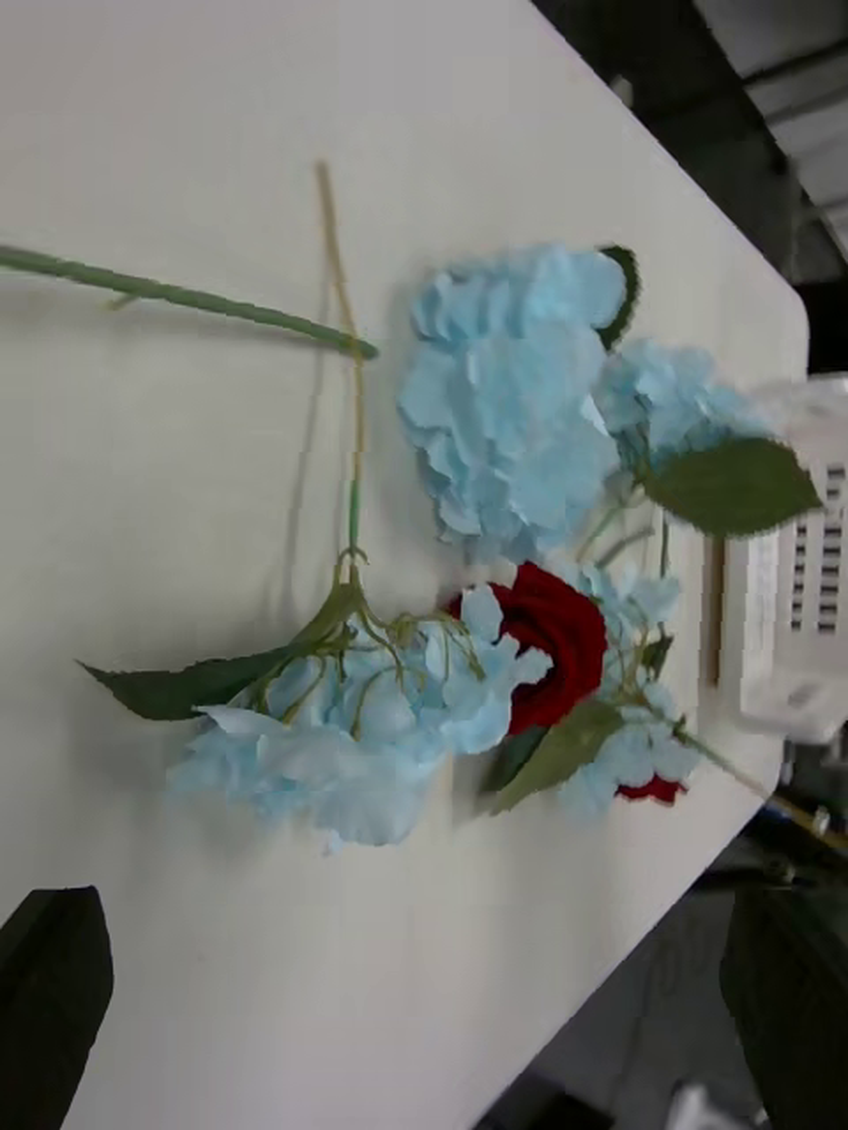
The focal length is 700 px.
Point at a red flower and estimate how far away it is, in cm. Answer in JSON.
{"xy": [573, 629], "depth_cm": 36.6}
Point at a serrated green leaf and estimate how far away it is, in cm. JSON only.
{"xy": [732, 488], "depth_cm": 47.5}
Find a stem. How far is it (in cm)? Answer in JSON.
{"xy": [131, 288], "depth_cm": 21.9}
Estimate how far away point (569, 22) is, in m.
1.805
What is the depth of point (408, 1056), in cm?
39.5
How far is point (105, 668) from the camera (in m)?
0.248
